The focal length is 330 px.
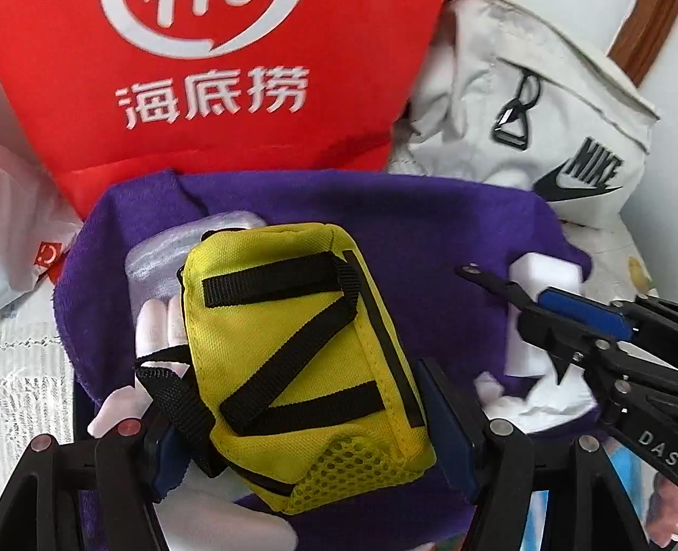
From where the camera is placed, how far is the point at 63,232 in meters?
0.172

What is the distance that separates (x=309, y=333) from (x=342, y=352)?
0.014 meters

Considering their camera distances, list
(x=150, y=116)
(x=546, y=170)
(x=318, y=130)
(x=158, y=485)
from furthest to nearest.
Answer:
(x=546, y=170), (x=318, y=130), (x=150, y=116), (x=158, y=485)

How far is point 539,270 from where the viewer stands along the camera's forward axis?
19.2 cm

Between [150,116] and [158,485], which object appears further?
[150,116]

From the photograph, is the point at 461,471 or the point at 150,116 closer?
the point at 461,471

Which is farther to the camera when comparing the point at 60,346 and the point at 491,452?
the point at 60,346

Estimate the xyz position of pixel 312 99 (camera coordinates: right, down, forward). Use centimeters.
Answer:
(-1.3, -9.2, 15.5)

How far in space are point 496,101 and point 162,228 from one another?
0.247 meters

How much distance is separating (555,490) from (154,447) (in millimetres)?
105

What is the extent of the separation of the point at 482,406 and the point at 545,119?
214 mm

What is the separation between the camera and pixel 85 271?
13.6 cm

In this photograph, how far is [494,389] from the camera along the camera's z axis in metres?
0.177

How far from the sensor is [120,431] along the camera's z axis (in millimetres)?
65

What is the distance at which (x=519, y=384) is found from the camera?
0.628 ft

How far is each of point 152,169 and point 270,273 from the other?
0.386ft

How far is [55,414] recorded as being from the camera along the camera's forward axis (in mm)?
127

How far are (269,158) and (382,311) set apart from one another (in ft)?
0.387

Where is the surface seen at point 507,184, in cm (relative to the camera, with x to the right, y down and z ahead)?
(14.0, -7.4, 24.0)

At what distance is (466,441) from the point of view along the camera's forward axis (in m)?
0.072

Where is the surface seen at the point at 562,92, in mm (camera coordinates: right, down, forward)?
(179, -142, 185)

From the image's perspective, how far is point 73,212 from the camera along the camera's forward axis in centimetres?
18.0

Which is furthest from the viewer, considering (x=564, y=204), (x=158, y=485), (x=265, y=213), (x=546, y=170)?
(x=564, y=204)
